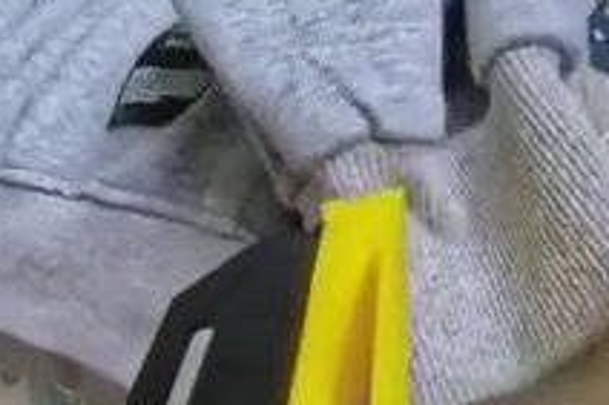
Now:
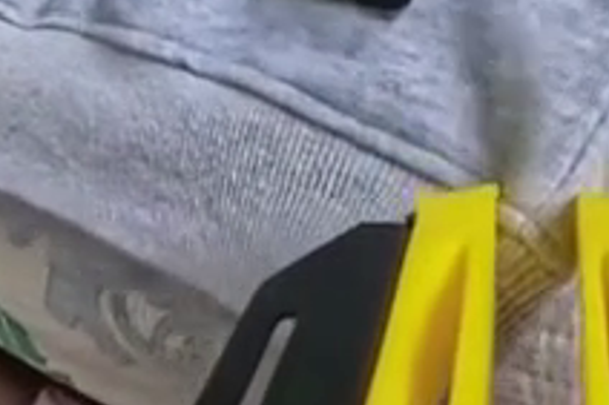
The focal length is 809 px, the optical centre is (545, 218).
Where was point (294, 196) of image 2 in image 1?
[133, 275]
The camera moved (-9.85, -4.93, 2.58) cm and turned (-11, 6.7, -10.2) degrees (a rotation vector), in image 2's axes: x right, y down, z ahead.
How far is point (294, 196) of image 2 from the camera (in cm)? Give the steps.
In image 1: (133, 275)
Lens distortion: too large to triangulate
Depth by eye ≈ 20.6 cm
